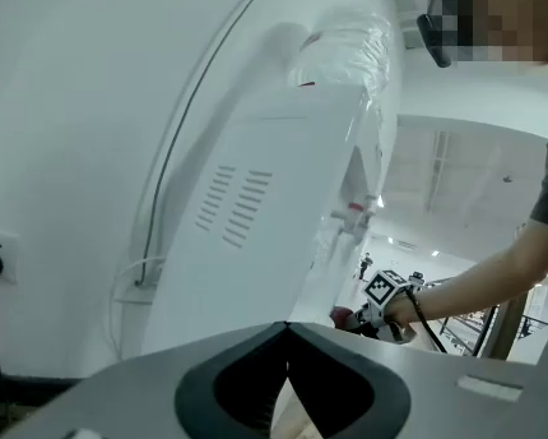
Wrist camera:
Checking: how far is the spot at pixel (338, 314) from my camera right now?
443 millimeters
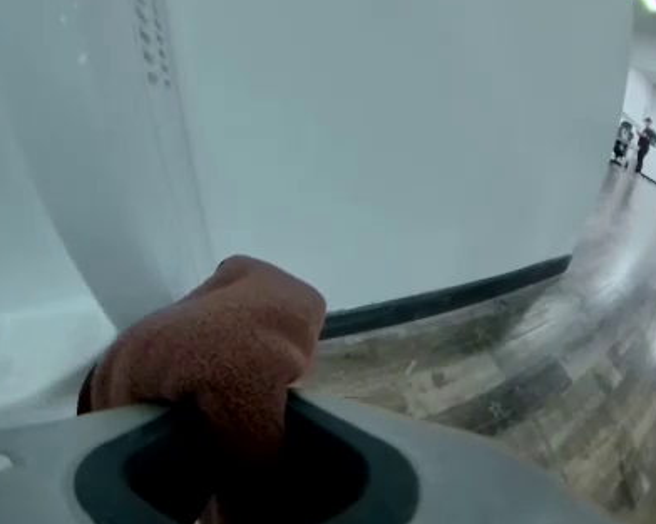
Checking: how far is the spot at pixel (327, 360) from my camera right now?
604 millimeters
